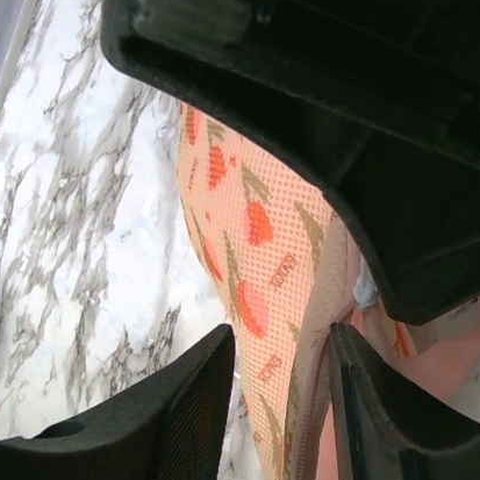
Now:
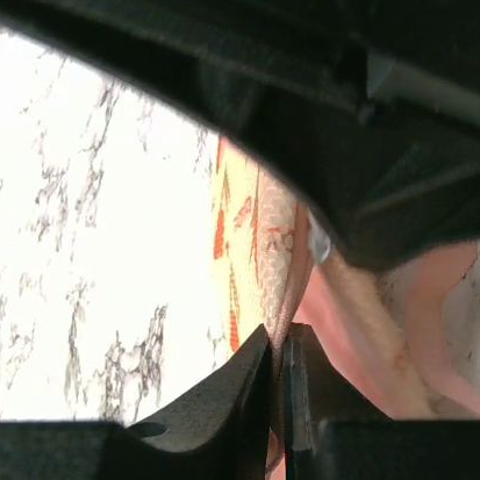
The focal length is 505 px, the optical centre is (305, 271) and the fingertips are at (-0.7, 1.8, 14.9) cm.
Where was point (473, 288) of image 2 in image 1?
out of view
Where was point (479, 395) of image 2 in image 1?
out of view
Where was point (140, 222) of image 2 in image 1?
[157, 227]
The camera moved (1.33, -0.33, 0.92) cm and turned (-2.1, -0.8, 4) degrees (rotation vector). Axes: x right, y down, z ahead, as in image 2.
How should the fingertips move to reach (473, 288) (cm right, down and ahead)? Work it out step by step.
Same point in image 1: out of view, so can't triangulate
Depth ~ 24.3 cm
Right of the camera = (x - centre x) * depth / focal length = (473 - 305) * 24.3 / 505 = 8.1 cm
Down from the camera = (y - centre y) * depth / focal length = (288 - 271) * 24.3 / 505 = 0.8 cm
Offset = (right, down, depth) - fingertips = (8.1, 0.8, 24.3) - (-0.7, 1.8, 14.9) = (8.8, -1.0, 9.4) cm
Would the fingertips close on that exact spot? no
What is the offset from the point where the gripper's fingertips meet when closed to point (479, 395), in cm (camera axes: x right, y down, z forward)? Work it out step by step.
Same point in image 1: out of view, so can't triangulate
Depth ~ 23.9 cm
Right of the camera = (x - centre x) * depth / focal length = (479 - 305) * 23.9 / 505 = 8.2 cm
Down from the camera = (y - centre y) * depth / focal length = (395 - 271) * 23.9 / 505 = 5.9 cm
Offset = (right, down, depth) - fingertips = (8.2, 5.9, 23.9) - (-0.7, 1.8, 14.9) = (8.9, 4.1, 9.0) cm
Would the fingertips close on that exact spot? no
